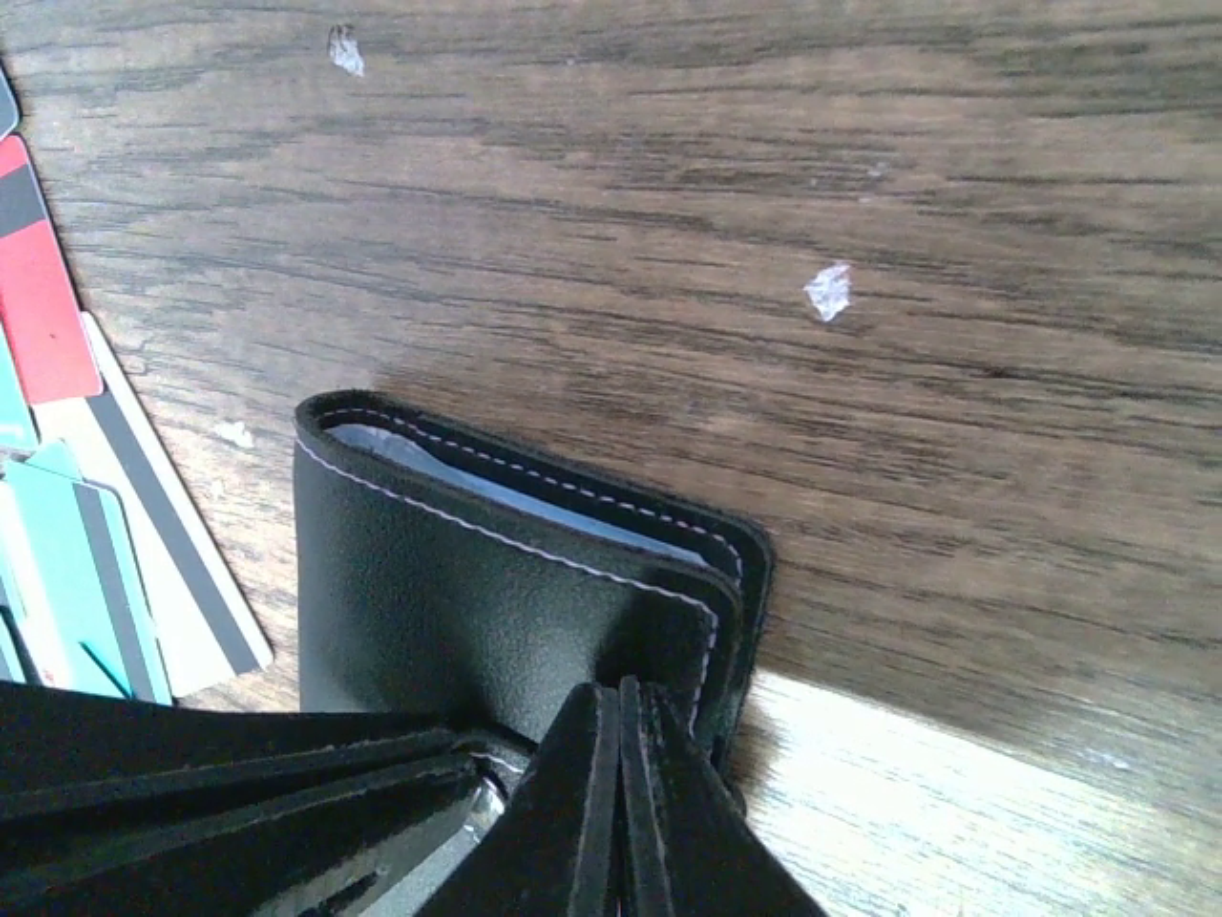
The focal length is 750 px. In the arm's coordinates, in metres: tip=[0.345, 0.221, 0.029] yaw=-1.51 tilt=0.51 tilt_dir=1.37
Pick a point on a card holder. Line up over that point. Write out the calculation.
Card holder: at (485, 574)
Spot straight below the gripper: (672, 664)
Gap right in the picture ≈ -0.019 m
Gap up in the picture ≈ 0.018 m
Picture right, in the arm's axes = (cos(yaw), sin(yaw)) = (cos(-1.51), sin(-1.51)) = (0.061, -0.998)
Picture up, in the arm's axes = (-sin(yaw), cos(yaw)) = (0.998, 0.061)
Move = gap right * picture right + gap up * picture up = -0.019 * (0.061, -0.998) + 0.018 * (0.998, 0.061) = (0.017, 0.020) m
New position = tip + move = (0.345, 0.221) + (0.017, 0.020) = (0.362, 0.241) m
Distance to move = sqrt(0.017^2 + 0.020^2) = 0.026 m
Already lined up (within 0.02 m)? 0.026 >= 0.02, so no
